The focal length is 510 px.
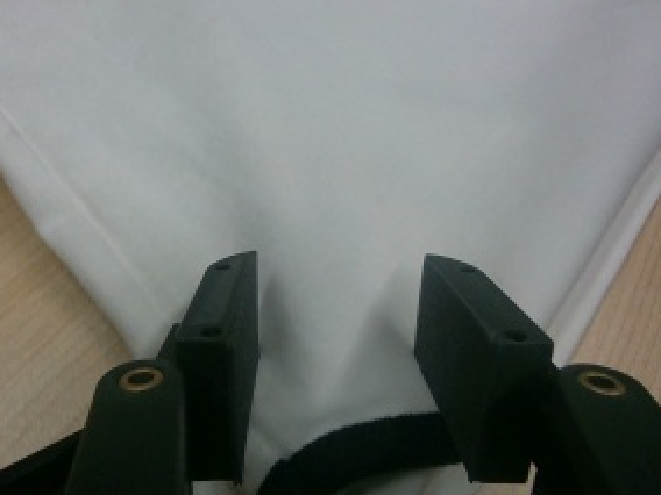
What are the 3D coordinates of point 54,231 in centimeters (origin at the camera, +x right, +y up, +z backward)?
(-5.9, 0.4, -10.4)

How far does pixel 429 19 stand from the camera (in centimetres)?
18.7

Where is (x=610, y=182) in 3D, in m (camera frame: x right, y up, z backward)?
(0.080, 0.019, -0.151)

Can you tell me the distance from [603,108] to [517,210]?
0.067 meters

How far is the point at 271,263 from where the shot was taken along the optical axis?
10.6cm

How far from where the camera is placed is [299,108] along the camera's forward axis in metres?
0.147

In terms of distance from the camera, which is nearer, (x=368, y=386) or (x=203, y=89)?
(x=368, y=386)

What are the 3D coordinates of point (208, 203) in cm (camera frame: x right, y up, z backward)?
(-2.9, 1.0, -11.6)

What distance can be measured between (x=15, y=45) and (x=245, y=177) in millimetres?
85

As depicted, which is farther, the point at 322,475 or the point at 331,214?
the point at 331,214

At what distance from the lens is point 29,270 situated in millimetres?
114

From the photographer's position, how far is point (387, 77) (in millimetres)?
165

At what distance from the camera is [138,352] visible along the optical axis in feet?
0.301

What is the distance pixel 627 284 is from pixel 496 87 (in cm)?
7.3

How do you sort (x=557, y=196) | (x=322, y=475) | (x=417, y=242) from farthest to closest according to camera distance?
(x=557, y=196)
(x=417, y=242)
(x=322, y=475)

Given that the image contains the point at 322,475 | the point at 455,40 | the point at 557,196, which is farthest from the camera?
the point at 455,40

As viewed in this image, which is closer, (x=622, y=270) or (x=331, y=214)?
(x=331, y=214)

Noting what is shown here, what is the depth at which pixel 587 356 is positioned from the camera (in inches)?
4.78

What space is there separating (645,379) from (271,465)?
0.314 ft

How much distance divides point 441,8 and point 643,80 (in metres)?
0.075

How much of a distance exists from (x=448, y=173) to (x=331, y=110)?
3.9cm

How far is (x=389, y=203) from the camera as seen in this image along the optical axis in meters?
0.125

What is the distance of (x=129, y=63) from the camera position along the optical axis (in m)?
0.145
